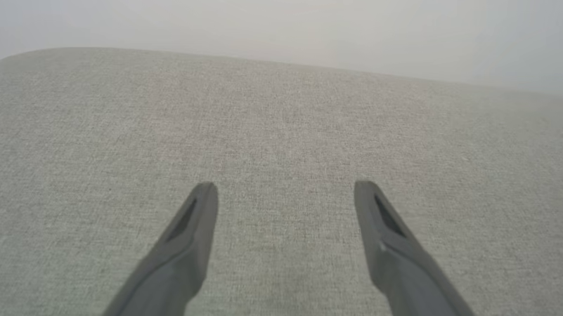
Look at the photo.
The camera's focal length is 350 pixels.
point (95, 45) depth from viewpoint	58.4cm
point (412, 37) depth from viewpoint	56.7cm
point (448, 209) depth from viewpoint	21.8cm
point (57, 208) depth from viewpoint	20.3cm
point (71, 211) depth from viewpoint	20.3cm
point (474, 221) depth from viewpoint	21.3cm
